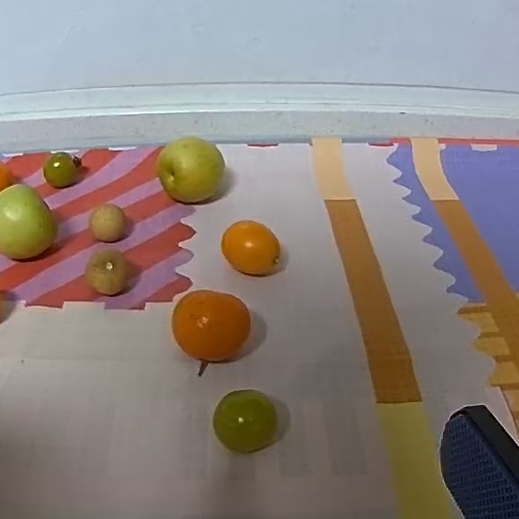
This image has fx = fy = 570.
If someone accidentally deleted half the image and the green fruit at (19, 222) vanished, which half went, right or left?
Left
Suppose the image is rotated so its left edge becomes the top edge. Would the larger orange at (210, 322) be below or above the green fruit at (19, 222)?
Below
